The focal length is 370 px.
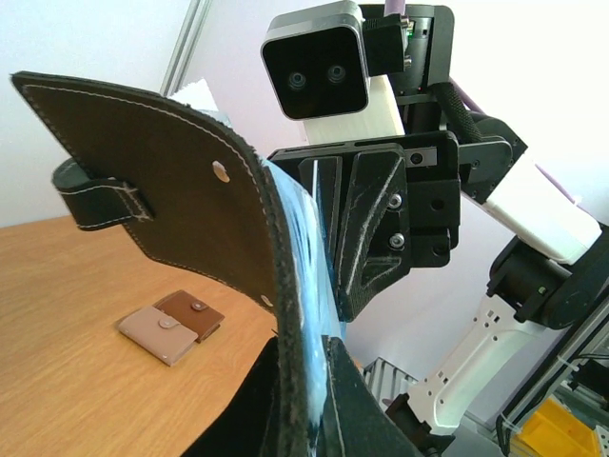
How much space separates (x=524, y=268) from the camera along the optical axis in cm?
42.5

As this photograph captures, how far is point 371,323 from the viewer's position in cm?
84.6

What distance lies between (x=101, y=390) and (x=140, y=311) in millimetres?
155

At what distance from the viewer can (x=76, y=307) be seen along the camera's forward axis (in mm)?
590

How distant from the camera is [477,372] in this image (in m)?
0.46

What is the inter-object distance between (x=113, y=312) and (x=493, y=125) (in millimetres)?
612

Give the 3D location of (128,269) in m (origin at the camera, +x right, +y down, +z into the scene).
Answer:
(-0.341, 0.087, 0.733)

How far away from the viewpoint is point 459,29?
0.68m

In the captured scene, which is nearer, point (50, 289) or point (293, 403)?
point (293, 403)

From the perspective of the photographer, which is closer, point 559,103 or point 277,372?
point 277,372

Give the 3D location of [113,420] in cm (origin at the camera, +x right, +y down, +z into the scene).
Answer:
(-23.5, 24.3, 46.1)

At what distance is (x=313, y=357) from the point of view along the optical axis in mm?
70

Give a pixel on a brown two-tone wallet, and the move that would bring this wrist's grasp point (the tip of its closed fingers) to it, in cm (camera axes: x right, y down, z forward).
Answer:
(174, 327), offset (-21.4, 13.7, 53.0)

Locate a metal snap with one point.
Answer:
(221, 171)

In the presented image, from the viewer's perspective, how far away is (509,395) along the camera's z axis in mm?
778

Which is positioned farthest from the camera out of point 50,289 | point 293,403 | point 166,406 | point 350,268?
point 50,289

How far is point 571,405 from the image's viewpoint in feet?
3.48

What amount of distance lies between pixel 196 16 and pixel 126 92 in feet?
2.76

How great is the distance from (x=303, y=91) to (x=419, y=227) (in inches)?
3.58
